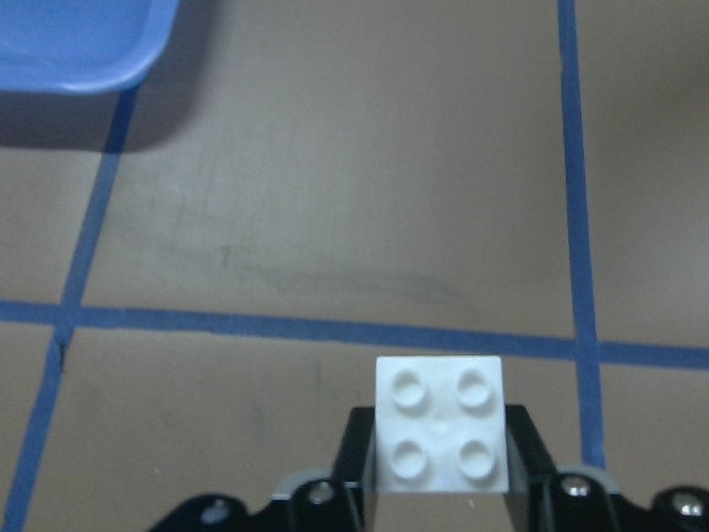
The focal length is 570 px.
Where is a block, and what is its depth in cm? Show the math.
Position in the image: (438, 403)
Opposite edges: (442, 357), (442, 492)
Size in pixels = 492 - 357 = 135 px
Physical size ≈ 3.3 cm
Distance from the camera = focal length · physical size / size in pixels = 570 · 3.3 / 135 = 13.9 cm
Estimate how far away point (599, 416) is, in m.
0.244
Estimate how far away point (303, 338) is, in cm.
25.8
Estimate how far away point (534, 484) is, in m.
0.120
